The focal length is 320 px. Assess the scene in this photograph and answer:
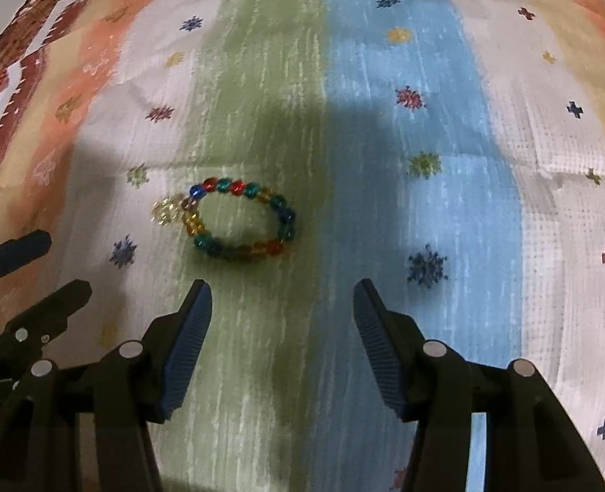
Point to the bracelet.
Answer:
(243,217)

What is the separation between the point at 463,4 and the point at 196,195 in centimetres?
28.9

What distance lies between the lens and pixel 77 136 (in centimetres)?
23.2

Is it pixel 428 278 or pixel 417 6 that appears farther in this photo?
pixel 417 6

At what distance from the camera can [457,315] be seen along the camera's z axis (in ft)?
0.509

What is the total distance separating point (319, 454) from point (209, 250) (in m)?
0.134

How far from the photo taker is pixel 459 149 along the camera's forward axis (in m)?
0.176

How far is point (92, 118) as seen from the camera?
234 millimetres

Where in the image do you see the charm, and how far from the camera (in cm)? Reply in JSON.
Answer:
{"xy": [167, 210], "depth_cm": 19.7}

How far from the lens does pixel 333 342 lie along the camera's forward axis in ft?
0.534

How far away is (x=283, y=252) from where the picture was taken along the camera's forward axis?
17.9 centimetres

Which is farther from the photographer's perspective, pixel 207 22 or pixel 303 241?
pixel 207 22

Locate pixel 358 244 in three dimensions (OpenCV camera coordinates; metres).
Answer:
(0.031, -0.001, 0.173)

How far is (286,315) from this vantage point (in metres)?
0.170

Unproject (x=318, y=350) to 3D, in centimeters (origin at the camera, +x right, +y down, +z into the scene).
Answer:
(0.9, 5.5, 16.3)

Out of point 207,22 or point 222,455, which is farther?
point 207,22

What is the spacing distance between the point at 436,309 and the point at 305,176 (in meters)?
0.107

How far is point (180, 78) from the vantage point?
0.228 meters

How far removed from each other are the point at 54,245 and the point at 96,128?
4.36 inches
